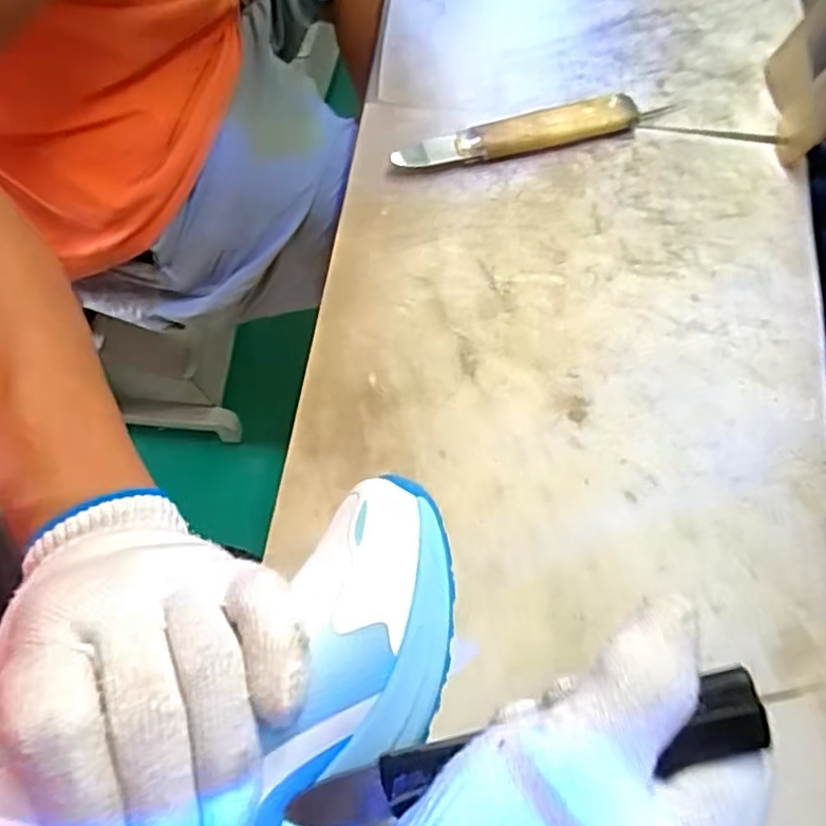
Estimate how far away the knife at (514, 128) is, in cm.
45.8
